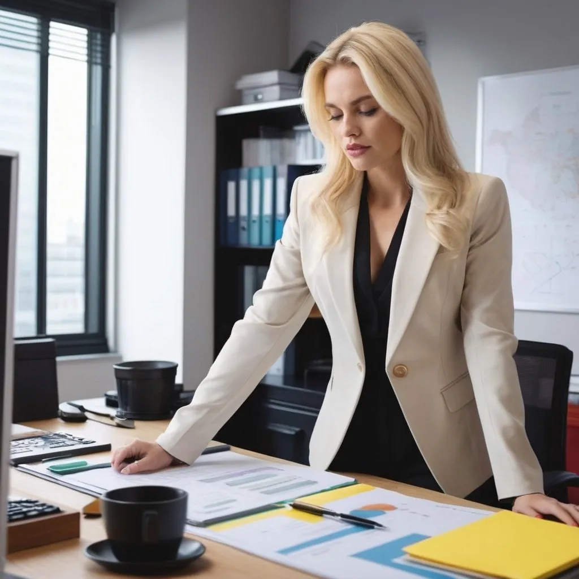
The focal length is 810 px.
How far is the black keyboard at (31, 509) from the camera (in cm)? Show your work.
Opposite edges: (7, 520), (61, 510)
True size: about 7.5 cm
Size in pixels = sqrt((61 - 7)^2 + (520 - 510)^2) = 55 px
Depth = focal length * true size / size in pixels = 810 * 7.5 / 55 = 110.5 cm
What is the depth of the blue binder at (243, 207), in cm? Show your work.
Opposite edges: (244, 167), (243, 246)
True size: about 36.3 cm
Size in pixels = sqrt((244 - 243)^2 + (246 - 167)^2) = 79 px
Depth = focal length * true size / size in pixels = 810 * 36.3 / 79 = 372.2 cm
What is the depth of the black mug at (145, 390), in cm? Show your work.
Opposite edges: (116, 389), (174, 389)
True size: about 14.6 cm
Size in pixels = 174 - 116 = 58 px
Depth = focal length * true size / size in pixels = 810 * 14.6 / 58 = 203.9 cm
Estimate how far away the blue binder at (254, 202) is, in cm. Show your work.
Opposite edges: (256, 167), (254, 247)
True size: about 36.3 cm
Size in pixels = sqrt((256 - 254)^2 + (247 - 167)^2) = 80 px
Depth = focal length * true size / size in pixels = 810 * 36.3 / 80 = 367.5 cm
